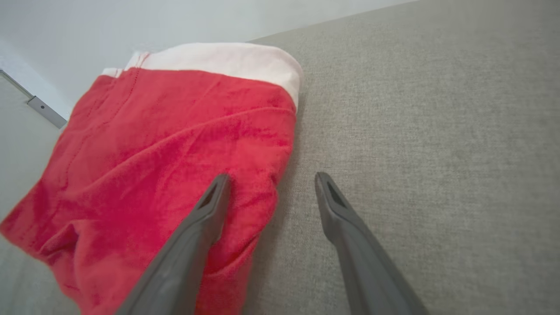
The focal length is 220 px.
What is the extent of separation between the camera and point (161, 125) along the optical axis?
129mm

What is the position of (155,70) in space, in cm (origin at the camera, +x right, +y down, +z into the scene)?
(-9.2, -7.6, 15.5)

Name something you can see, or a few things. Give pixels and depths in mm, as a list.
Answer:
- garment [166,161]: 119 mm

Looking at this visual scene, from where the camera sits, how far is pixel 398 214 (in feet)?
0.320

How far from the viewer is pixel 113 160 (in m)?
0.123

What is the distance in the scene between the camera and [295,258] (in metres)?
0.103

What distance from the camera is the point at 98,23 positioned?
0.564 m

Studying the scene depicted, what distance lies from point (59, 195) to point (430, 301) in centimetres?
19.3

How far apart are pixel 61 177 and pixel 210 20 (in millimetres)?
516

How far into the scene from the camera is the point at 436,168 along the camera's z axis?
10.3 centimetres

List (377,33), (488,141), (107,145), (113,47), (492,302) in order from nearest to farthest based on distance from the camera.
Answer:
1. (492,302)
2. (488,141)
3. (107,145)
4. (377,33)
5. (113,47)

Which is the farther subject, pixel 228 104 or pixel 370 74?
pixel 370 74

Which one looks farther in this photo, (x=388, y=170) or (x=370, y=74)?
(x=370, y=74)

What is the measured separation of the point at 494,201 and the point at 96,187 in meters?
0.194

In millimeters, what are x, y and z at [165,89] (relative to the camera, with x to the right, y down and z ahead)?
(-78, -56, 142)

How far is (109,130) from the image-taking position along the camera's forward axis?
0.134 meters

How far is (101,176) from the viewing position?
0.389ft

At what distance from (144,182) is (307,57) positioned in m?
0.190
